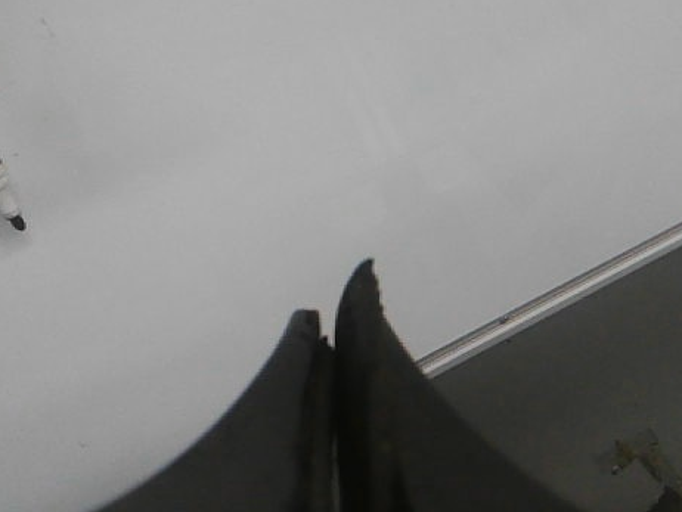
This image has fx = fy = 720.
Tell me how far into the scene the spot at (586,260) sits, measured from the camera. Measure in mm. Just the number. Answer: 459
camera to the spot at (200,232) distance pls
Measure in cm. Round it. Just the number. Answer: 36
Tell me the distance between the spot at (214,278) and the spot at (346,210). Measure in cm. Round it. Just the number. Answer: 8
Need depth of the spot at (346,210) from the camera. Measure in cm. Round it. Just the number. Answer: 38
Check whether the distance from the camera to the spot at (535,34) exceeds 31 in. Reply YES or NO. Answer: NO.
